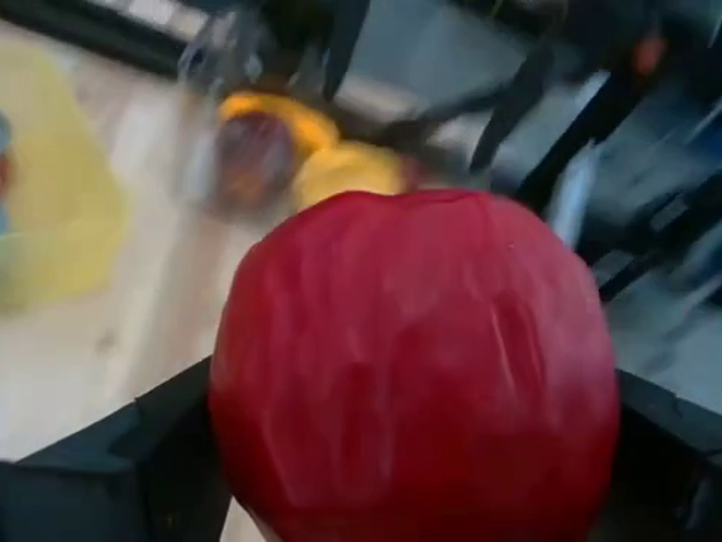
**Question:** Estimate the true distance between the apple at x=414, y=366 and the spot at pixel x=549, y=371. In centimeters, please.
**Answer:** Approximately 1.8 cm

**Question:** What's the range from the camera to the apple at x=414, y=366, in centimeters?
**Answer:** Approximately 6.4 cm

**Question:** Give the depth of the spot at pixel x=576, y=375 relative to the camera. In centimeters, please.
**Answer:** Approximately 6.7 cm

**Question:** The spot at pixel x=576, y=375 is how far from the spot at pixel x=670, y=396, in centimeters?
**Answer:** Approximately 2.3 cm

**Question:** Would you say the spot at pixel x=334, y=237 or the spot at pixel x=173, y=140 is farther from the camera?
**Answer:** The spot at pixel x=173, y=140

**Question:** How far is the spot at pixel x=670, y=396 from me, looking through this camera, in centimeters?
**Answer:** Approximately 7.8 cm

**Question:** From the camera, how far is the spot at pixel x=433, y=151, in centimeters?
**Answer:** Approximately 60.4 cm

